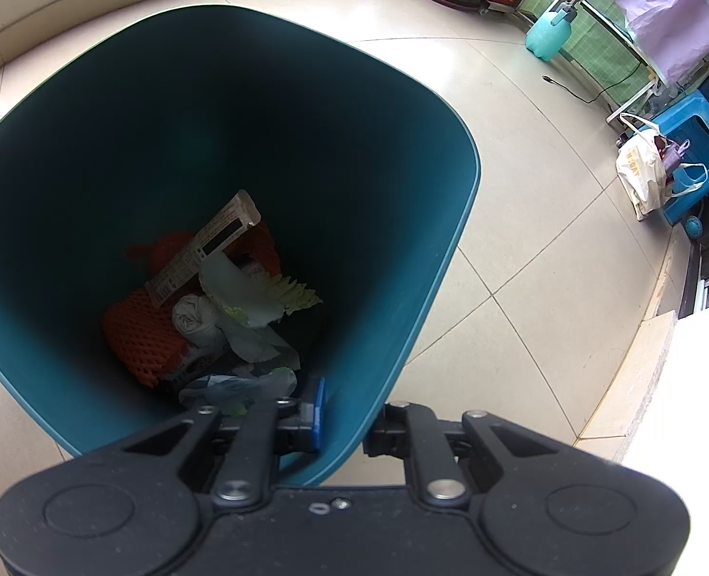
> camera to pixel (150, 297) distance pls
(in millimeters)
Around 301 mm
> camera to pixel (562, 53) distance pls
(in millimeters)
Around 1091 mm
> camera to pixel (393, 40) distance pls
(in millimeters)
Around 710 mm
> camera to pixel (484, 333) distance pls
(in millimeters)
Around 469 mm
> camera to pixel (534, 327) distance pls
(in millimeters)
Around 500 mm
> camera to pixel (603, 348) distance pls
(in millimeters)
Around 537 mm
